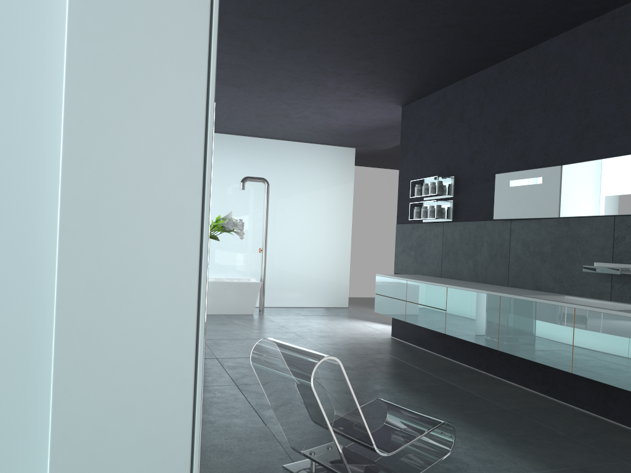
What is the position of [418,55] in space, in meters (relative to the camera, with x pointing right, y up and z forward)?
(1.23, 2.31, 6.54)

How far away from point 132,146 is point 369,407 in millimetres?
3001

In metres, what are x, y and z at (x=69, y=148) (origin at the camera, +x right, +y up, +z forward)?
(-0.65, 0.27, 1.45)

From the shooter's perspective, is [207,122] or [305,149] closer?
[207,122]

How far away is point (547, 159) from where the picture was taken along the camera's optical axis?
19.1 feet

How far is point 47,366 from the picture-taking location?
134 cm

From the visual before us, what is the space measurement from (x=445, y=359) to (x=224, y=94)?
206 inches

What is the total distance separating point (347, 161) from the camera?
12823 mm

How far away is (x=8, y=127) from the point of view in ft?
2.64

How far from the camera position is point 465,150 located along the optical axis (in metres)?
7.24

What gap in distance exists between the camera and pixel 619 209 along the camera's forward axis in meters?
4.90

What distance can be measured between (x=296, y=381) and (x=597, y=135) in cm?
398

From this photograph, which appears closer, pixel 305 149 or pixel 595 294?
pixel 595 294

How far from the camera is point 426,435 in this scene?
12.7 feet

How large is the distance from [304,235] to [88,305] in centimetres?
1105

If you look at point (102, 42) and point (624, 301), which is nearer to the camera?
point (102, 42)

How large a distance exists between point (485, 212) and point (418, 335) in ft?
7.60

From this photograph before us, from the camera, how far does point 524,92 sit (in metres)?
6.20

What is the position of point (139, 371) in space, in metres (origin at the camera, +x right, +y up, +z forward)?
(-0.49, -0.34, 1.52)

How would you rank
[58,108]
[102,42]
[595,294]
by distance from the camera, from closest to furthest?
1. [58,108]
2. [102,42]
3. [595,294]

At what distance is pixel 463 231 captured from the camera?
23.5 feet

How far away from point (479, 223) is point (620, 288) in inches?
86.2

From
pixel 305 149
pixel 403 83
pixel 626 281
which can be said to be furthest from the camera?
pixel 305 149
